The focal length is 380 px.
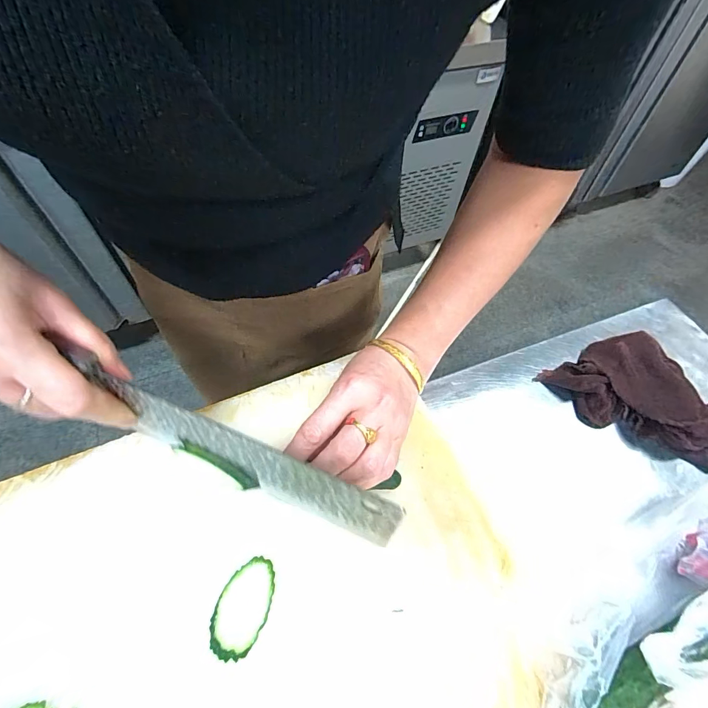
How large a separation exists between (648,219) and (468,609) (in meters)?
2.167

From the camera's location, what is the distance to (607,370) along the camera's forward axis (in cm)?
37.0

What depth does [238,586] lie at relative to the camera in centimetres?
25.6

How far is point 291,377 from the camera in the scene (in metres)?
0.352

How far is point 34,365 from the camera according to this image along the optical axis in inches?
7.13

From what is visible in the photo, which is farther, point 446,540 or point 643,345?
point 643,345

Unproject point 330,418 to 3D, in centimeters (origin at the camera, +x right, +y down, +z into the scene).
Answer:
(-1.6, 4.3, 25.1)

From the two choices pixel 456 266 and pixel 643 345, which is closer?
pixel 456 266

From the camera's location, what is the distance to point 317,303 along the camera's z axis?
41.9cm

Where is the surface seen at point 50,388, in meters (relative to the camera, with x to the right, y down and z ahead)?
(-0.149, 0.017, 0.187)

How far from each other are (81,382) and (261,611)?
0.182m

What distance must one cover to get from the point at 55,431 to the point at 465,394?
1.261 m

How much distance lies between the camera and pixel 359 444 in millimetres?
243

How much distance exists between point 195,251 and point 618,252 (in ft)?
6.144

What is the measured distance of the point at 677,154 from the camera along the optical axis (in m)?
1.716

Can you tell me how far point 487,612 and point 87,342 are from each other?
30.7 cm

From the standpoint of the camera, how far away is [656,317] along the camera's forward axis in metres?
0.442

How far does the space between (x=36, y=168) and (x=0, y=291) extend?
2.689 ft

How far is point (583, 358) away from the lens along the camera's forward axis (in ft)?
1.258

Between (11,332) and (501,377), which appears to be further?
(501,377)

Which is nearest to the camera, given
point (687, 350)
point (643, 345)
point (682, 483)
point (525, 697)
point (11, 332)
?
point (11, 332)

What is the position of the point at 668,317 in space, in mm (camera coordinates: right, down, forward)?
(367, -42, 446)

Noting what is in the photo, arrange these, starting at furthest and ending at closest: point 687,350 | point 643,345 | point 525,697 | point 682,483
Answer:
1. point 687,350
2. point 643,345
3. point 682,483
4. point 525,697
